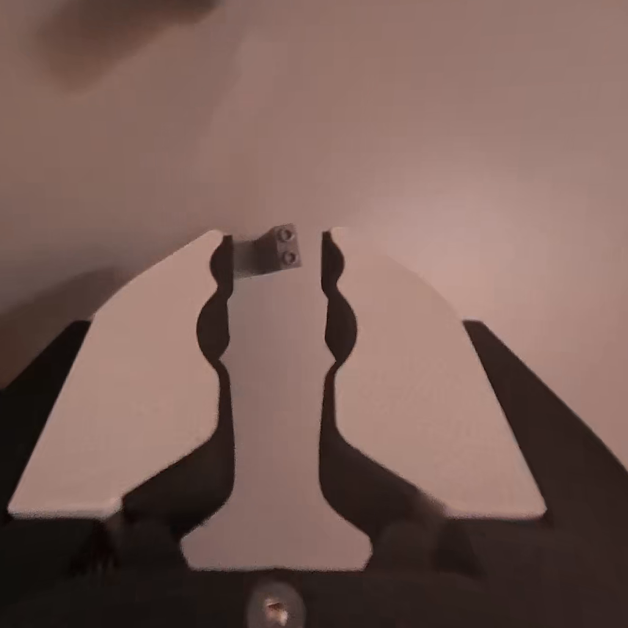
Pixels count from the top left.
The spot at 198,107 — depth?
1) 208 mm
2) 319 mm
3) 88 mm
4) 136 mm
1
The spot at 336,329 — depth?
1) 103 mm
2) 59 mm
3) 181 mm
1
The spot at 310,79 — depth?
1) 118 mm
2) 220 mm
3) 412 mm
2
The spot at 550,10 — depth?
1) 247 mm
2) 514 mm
1
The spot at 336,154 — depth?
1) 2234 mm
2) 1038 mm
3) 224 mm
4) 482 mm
3
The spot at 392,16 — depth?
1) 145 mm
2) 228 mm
2
